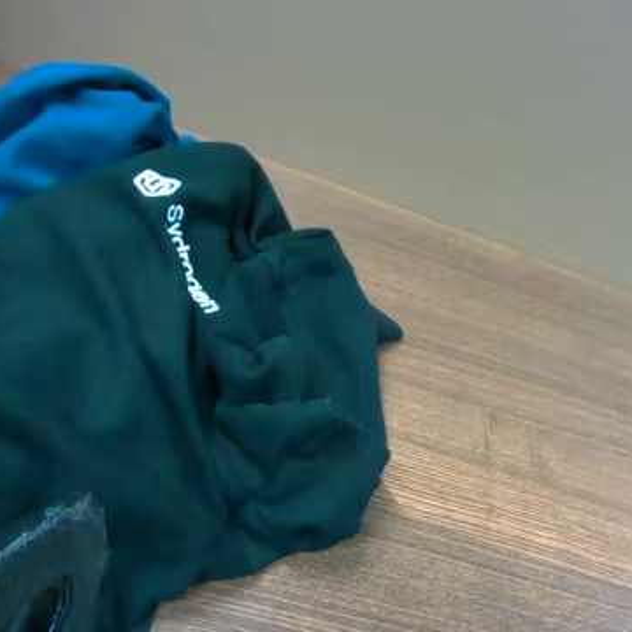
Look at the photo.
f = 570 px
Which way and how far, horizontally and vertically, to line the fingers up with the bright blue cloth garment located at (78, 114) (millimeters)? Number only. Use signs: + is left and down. [173, -34]
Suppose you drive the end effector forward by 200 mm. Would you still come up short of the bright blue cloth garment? yes
